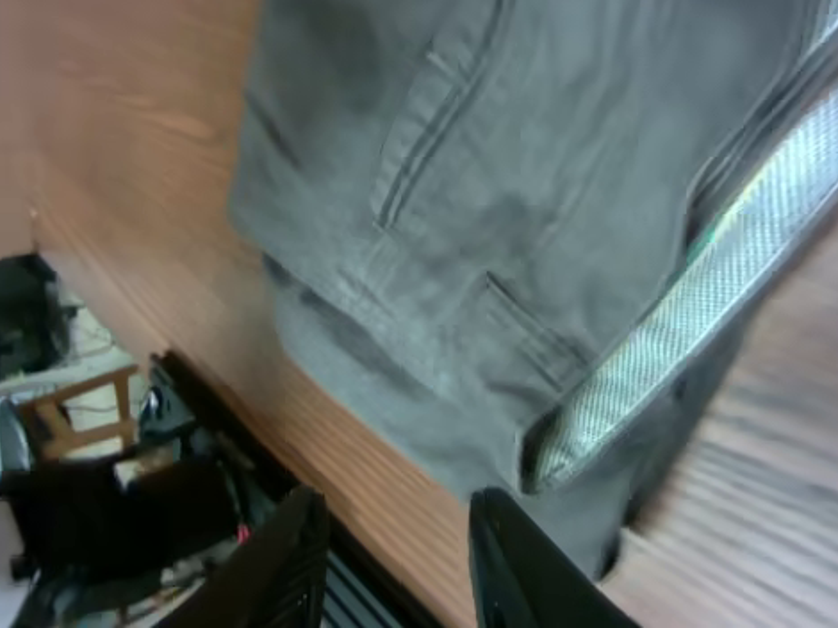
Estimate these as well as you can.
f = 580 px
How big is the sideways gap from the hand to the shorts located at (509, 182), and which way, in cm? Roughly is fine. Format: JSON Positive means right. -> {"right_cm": 5}
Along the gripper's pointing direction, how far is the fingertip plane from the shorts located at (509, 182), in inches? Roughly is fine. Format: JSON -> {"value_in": 7}
